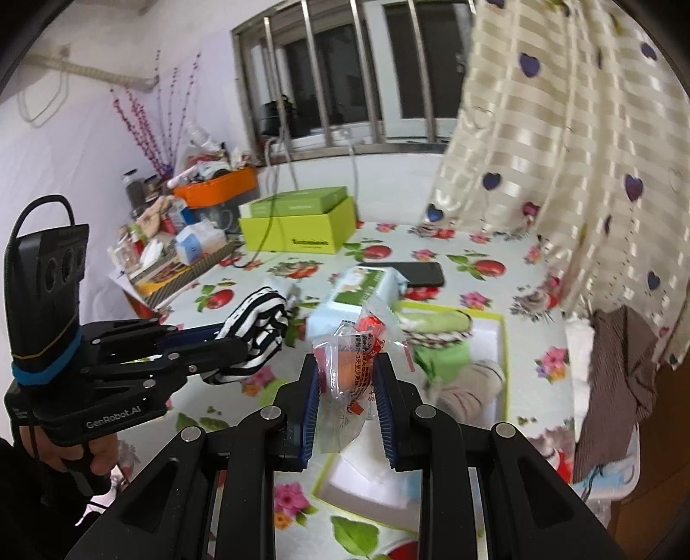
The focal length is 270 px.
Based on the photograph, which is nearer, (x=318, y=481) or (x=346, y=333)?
(x=346, y=333)

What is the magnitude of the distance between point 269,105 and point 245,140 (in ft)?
0.467

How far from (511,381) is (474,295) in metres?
0.179

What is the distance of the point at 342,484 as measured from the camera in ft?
0.688

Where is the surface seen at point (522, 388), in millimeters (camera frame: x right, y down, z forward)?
(216, 116, 255)

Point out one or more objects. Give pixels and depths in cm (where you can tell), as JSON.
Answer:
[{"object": "orange bin", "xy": [216, 194], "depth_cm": 68.0}, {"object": "tray", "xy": [503, 345], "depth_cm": 28.9}, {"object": "black phone", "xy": [410, 273]}]

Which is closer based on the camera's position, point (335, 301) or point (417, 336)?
point (417, 336)

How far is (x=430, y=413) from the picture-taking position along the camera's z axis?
7.7 cm

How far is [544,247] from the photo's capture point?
50.2 cm

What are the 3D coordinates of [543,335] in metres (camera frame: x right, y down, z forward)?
(0.283, 0.060, 0.296)

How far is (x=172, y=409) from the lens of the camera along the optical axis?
29.4cm

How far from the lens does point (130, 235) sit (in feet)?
2.390

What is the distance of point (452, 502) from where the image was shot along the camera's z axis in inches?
1.71

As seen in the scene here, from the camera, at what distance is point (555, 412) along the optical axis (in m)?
0.206

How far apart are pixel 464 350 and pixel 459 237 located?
37.8 centimetres

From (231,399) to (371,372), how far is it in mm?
265

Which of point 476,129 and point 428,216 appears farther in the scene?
point 428,216

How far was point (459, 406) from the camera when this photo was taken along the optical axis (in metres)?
0.216
